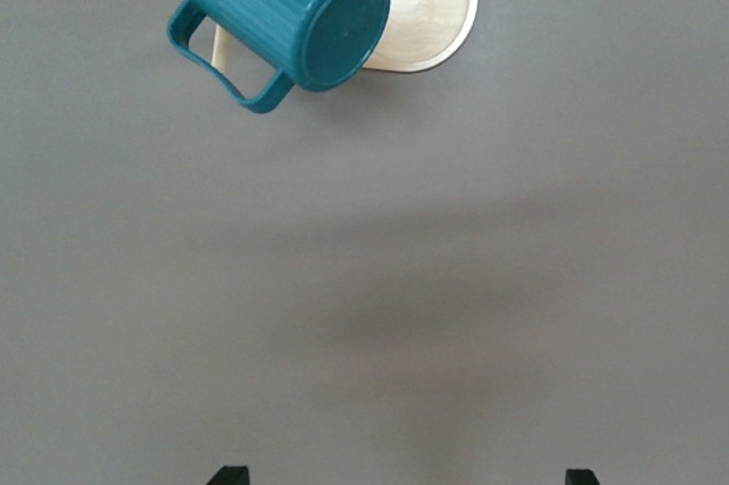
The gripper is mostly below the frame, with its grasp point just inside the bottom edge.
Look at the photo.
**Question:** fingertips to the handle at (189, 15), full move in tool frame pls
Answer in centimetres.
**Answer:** Left: 13 centimetres, up: 20 centimetres and forward: 15 centimetres.

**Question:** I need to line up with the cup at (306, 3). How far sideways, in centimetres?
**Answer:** Left: 6 centimetres.

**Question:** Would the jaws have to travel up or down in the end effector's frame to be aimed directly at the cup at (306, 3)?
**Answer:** Up.

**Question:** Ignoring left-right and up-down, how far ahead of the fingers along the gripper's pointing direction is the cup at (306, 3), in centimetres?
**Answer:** 10 centimetres.

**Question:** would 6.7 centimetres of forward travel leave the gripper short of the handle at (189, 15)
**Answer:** Yes.

